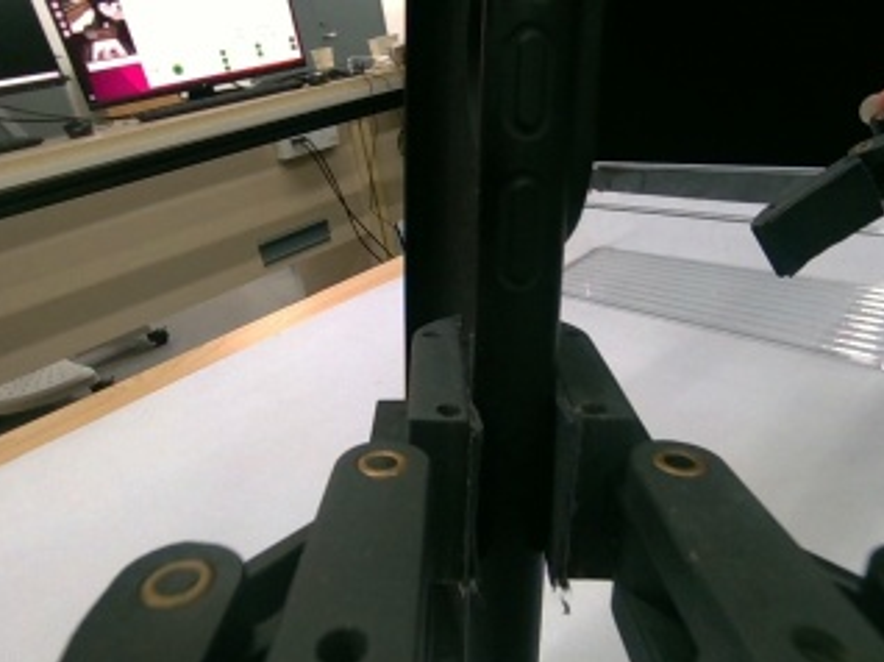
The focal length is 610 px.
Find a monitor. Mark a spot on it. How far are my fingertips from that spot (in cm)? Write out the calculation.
Where the fingertips would meet: at (487, 373), depth ≈ 11.4 cm
Monitor: at (148, 48), depth ≈ 160.3 cm
Forward = object depth - fingertip depth = 160.3 - 11.4 = 148.9 cm
Right of the fingertips ≈ -77.7 cm
Down from the fingertips ≈ -77.0 cm
Total distance = sqrt(forward^2 + right^2 + down^2) = sqrt(148.9^2 + (-77.7)^2 + (-77.0)^2) = 184.8 cm
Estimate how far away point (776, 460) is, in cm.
25.9
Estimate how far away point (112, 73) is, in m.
1.58
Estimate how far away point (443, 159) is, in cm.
10.9
